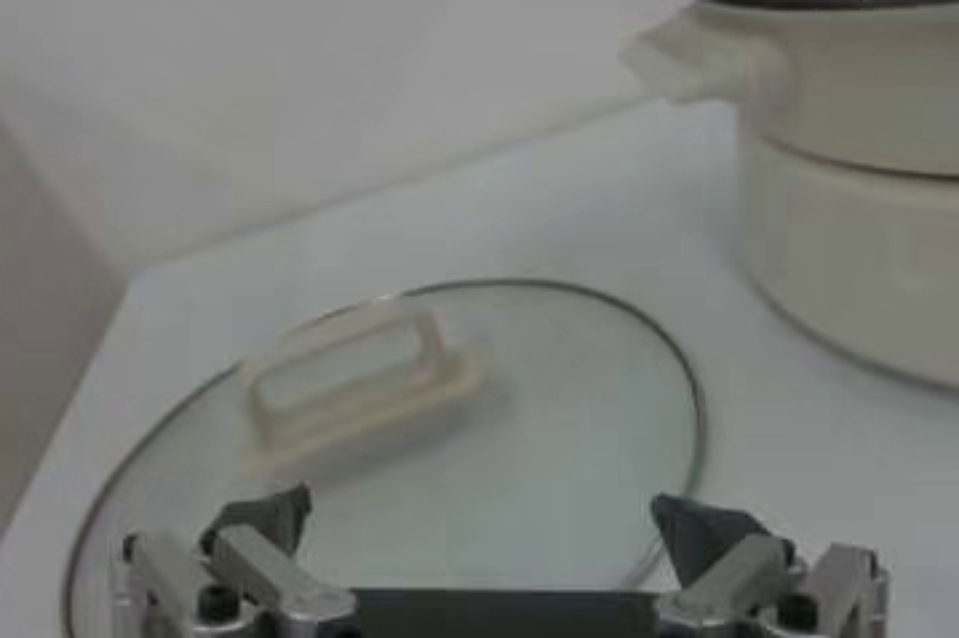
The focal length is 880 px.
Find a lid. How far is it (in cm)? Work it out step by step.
Location: (479, 412)
Edges: (80, 531), (699, 400)
Span in the image = √((699 - 80)² + (531 - 400)²) = 633 px
Physical span ≈ 28.0 cm
Distance = focal length · physical span / span in the image = 880 · 28.0 / 633 = 38.9 cm
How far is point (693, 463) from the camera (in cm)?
32.6
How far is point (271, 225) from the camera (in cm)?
68.3
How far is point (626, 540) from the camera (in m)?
0.305
